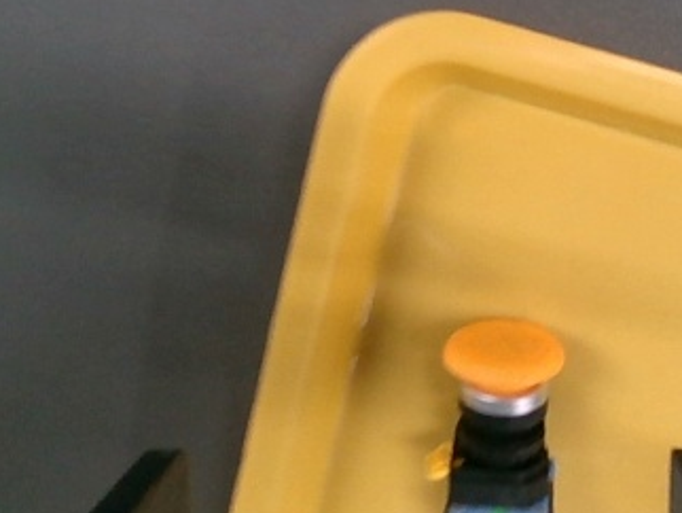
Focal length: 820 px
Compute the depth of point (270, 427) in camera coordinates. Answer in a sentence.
From where the picture was taken, point (270, 427) is about 27.5cm away.
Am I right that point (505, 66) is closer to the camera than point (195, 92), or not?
yep
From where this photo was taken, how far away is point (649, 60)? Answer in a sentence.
The depth of point (649, 60) is 24.6cm.
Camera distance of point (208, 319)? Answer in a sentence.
The distance from the camera to point (208, 319) is 30.6cm.
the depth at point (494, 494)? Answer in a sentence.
Measured from the camera, point (494, 494) is 26.5cm away.
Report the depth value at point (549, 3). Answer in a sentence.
Along the camera's viewing axis, point (549, 3) is 24.8cm out.
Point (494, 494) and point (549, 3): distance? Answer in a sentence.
Point (549, 3) lies at a distance from point (494, 494) of about 15.8cm.
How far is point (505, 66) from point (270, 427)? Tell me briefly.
Straight-line distance, point (505, 66) to point (270, 427): 13.7cm.
